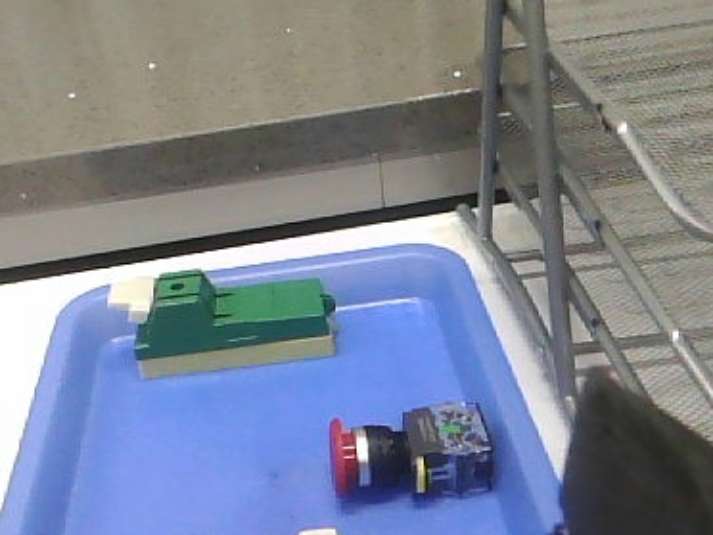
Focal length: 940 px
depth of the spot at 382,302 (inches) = 23.8
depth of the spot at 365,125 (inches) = 25.8
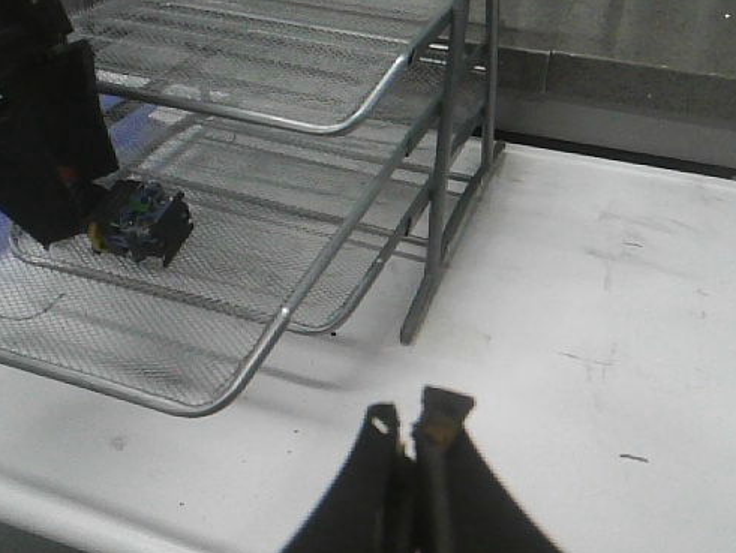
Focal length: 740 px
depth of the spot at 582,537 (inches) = 14.7
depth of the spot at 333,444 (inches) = 16.6
